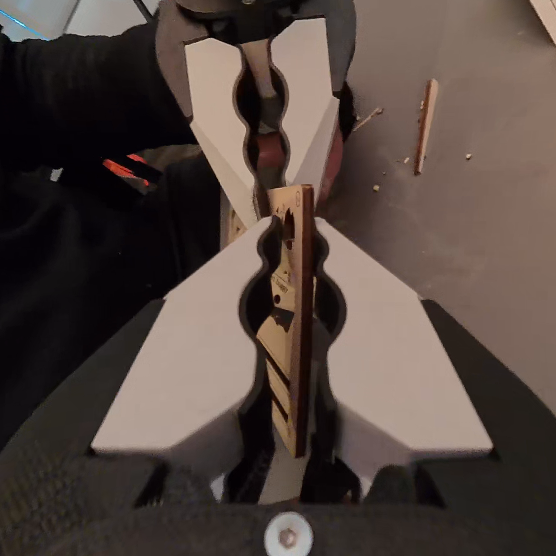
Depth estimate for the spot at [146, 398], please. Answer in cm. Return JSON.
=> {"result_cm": 7.3}
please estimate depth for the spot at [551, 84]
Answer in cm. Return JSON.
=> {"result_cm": 16.1}
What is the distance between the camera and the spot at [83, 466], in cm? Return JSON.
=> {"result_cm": 6.3}
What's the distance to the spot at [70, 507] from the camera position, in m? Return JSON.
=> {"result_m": 0.059}
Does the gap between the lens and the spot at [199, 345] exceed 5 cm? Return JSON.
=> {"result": true}
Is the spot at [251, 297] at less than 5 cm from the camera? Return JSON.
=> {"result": false}
